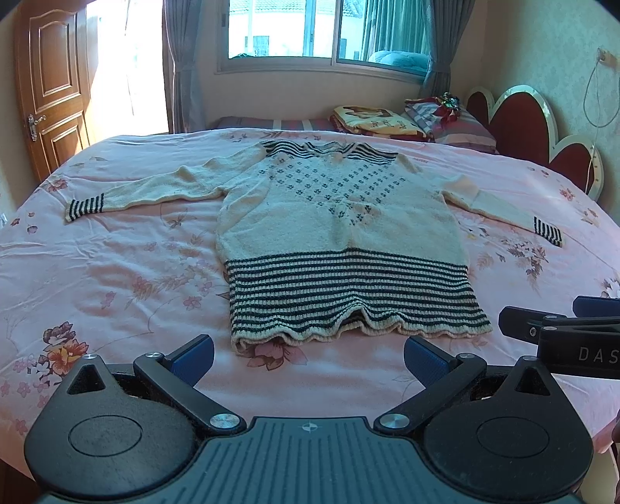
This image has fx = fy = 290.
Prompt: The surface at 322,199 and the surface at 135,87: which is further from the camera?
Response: the surface at 135,87

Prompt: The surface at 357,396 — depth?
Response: approx. 23.3 cm

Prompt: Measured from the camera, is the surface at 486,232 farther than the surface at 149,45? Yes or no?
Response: no

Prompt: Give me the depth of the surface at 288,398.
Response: approx. 22.9 cm

